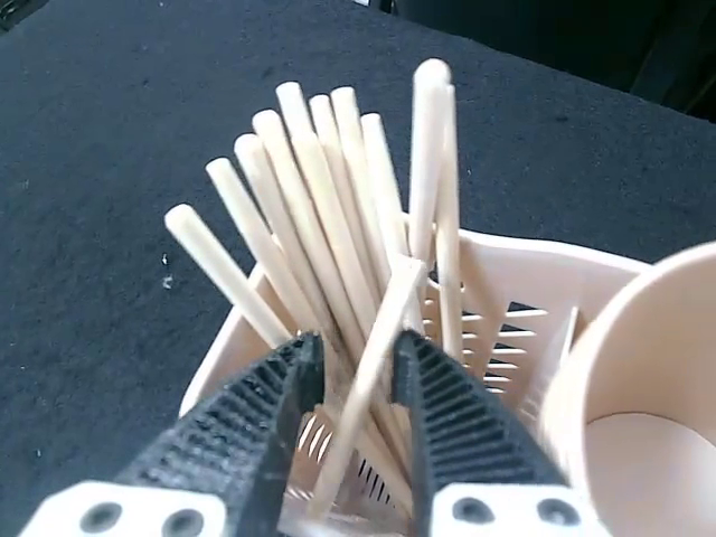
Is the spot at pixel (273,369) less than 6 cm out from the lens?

no

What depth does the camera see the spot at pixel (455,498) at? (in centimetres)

7.7 cm

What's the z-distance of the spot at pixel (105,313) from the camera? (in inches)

11.8 in

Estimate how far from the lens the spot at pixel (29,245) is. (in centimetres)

32.8 cm

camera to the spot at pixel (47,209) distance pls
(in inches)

13.3 in

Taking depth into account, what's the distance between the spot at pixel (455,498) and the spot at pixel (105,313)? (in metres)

0.274 m

